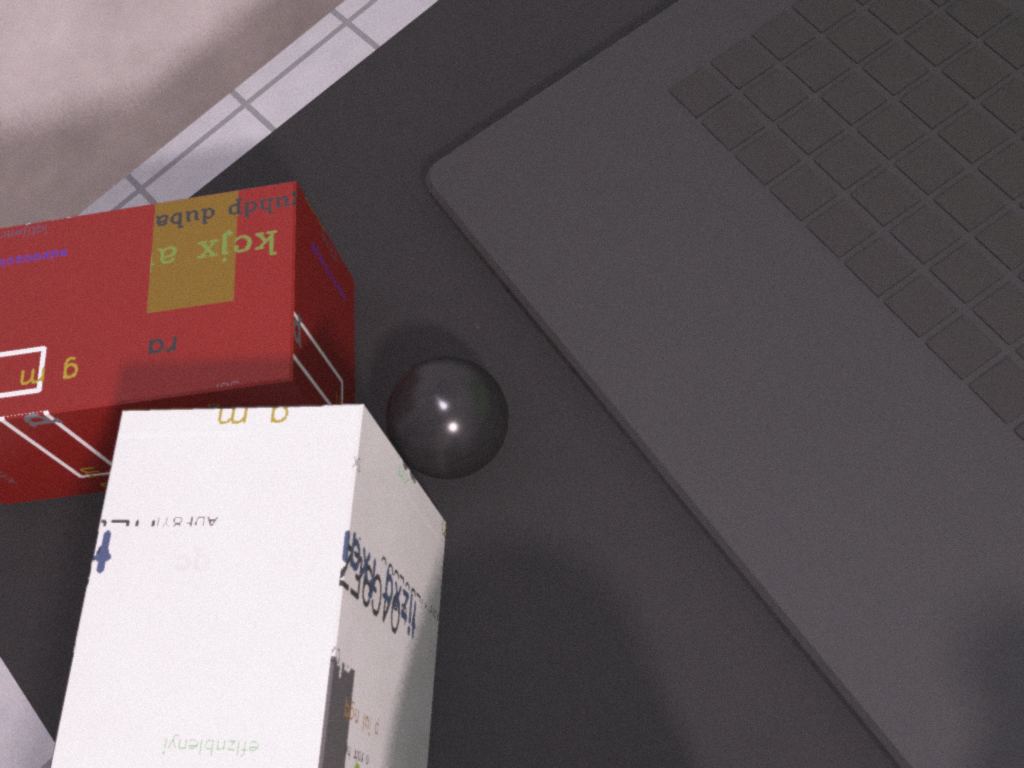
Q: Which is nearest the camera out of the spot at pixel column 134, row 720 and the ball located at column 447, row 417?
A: spot at pixel column 134, row 720
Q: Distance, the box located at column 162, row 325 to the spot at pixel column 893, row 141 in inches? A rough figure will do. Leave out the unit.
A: 10
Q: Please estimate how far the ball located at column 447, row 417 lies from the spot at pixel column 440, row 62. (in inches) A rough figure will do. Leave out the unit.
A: 7
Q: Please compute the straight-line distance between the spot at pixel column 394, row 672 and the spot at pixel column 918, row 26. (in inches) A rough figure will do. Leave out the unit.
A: 11
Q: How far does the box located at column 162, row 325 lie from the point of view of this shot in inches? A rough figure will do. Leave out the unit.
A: 15
